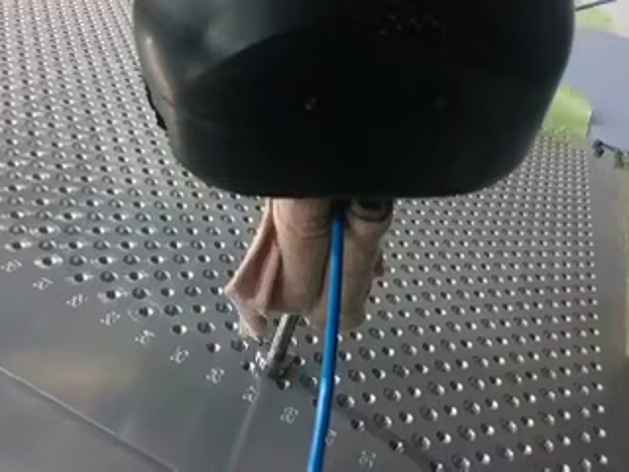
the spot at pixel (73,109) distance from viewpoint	45.7 cm.
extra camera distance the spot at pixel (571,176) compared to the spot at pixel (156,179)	25.7 cm.
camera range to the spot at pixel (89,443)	23.2 cm.
